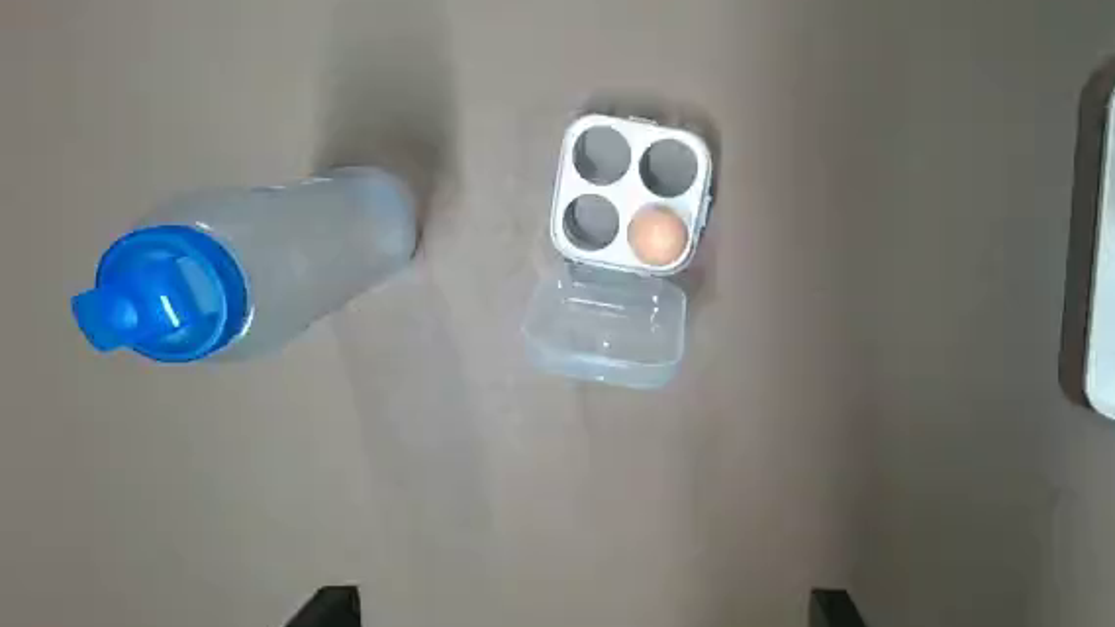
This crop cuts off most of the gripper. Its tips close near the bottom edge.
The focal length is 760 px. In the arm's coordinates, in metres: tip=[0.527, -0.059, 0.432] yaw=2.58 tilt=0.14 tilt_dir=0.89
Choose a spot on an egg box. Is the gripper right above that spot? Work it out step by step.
Egg box: pixel (633, 177)
Going straight down, the gripper lands at: (637, 273)
Offset right in the picture ≈ -0.002 m
Offset up in the picture ≈ 0.069 m
Picture right, in the arm's axes = (cos(yaw), sin(yaw)) = (cos(2.58), sin(2.58)) = (-0.846, 0.533)
Picture up, in the arm's axes = (-sin(yaw), cos(yaw)) = (-0.533, -0.846)
Move = offset right * picture right + offset up * picture up = -0.002 * (-0.846, 0.533) + 0.069 * (-0.533, -0.846) = (-0.035, -0.059) m
Target = tip + move = (0.527, -0.059) + (-0.035, -0.059) = (0.492, -0.118) m
Distance to move = sqrt((-0.035)^2 + (-0.059)^2) = 0.069 m
Lined up (within 0.02 m)? 0.069 >= 0.02, so no
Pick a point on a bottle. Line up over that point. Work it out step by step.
Bottle: pixel (224, 273)
Going straight down, the gripper lands at: (637, 273)
Offset right in the picture ≈ -0.184 m
Offset up in the picture ≈ 0.037 m
Picture right, in the arm's axes = (cos(yaw), sin(yaw)) = (cos(2.58), sin(2.58)) = (-0.846, 0.533)
Picture up, in the arm's axes = (-sin(yaw), cos(yaw)) = (-0.533, -0.846)
Move = offset right * picture right + offset up * picture up = -0.184 * (-0.846, 0.533) + 0.037 * (-0.533, -0.846) = (0.136, -0.129) m
Target = tip + move = (0.527, -0.059) + (0.136, -0.129) = (0.663, -0.188) m
Distance to move = sqrt(0.136^2 + (-0.129)^2) = 0.187 m
Lined up already (within 0.02 m)? 0.187 >= 0.02, so no
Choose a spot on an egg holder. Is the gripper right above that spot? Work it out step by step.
Egg holder: pixel (608, 318)
Going straight down, the gripper lands at: (637, 273)
Offset right in the picture ≈ -0.019 m
Offset up in the picture ≈ -0.024 m
Picture right, in the arm's axes = (cos(yaw), sin(yaw)) = (cos(2.58), sin(2.58)) = (-0.846, 0.533)
Picture up, in the arm's axes = (-sin(yaw), cos(yaw)) = (-0.533, -0.846)
Move = offset right * picture right + offset up * picture up = -0.019 * (-0.846, 0.533) + (-0.024) * (-0.533, -0.846) = (0.029, 0.010) m
Target = tip + move = (0.527, -0.059) + (0.029, 0.010) = (0.556, -0.049) m
Distance to move = sqrt(0.029^2 + 0.010^2) = 0.031 m
Lined up (within 0.02 m)? 0.031 >= 0.02, so no
